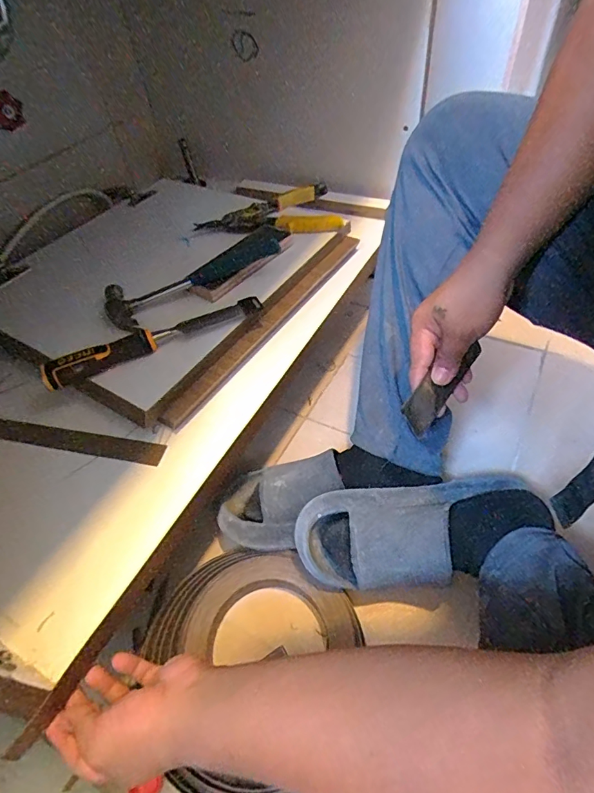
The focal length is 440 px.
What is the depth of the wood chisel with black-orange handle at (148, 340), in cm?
53.8
